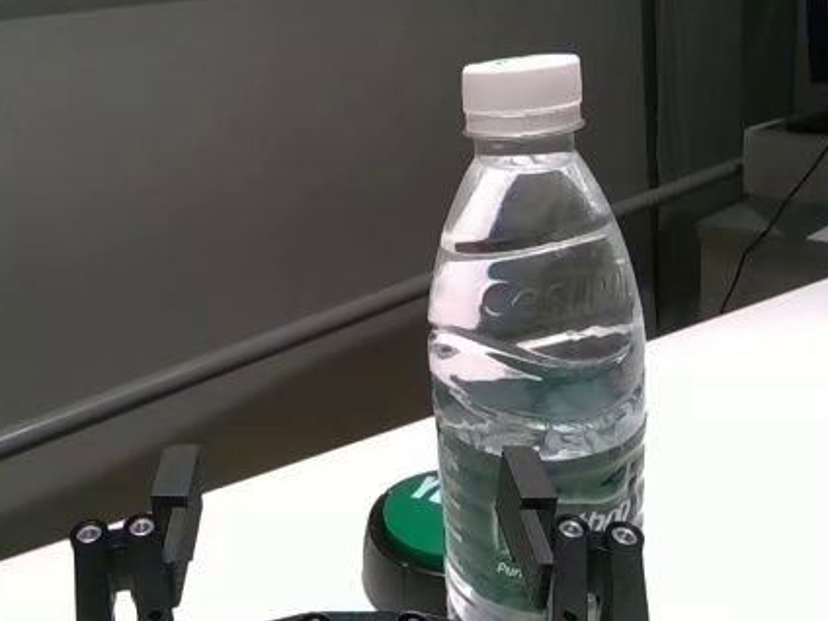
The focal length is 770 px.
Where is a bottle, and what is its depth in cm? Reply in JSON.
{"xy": [536, 309], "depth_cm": 20.5}
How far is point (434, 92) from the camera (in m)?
1.008
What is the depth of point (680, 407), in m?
0.460
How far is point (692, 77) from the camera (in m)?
1.297
